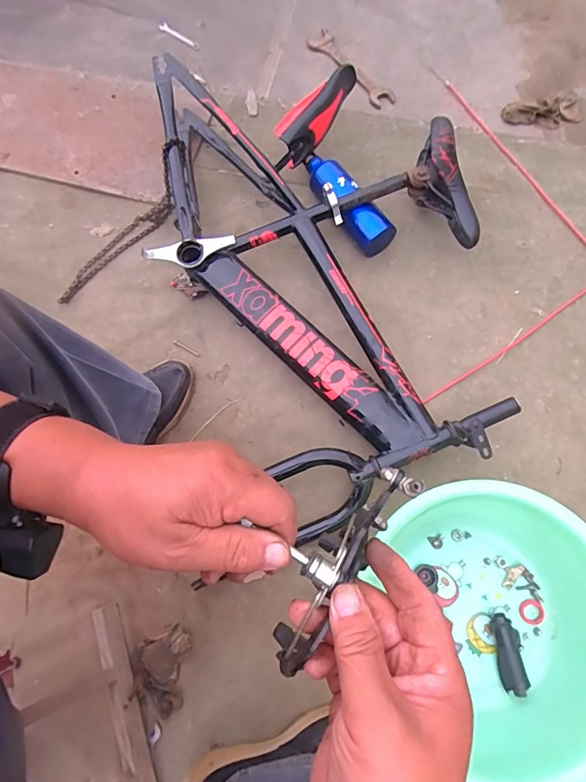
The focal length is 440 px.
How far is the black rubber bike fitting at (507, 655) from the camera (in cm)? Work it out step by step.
Edges: (498, 612), (518, 697)
True size ≈ 12.8 cm
Size in pixels = √((518 - 498)² + (697 - 612)²) = 87 px
Depth = focal length · true size / size in pixels = 440 · 12.8 / 87 = 64.7 cm
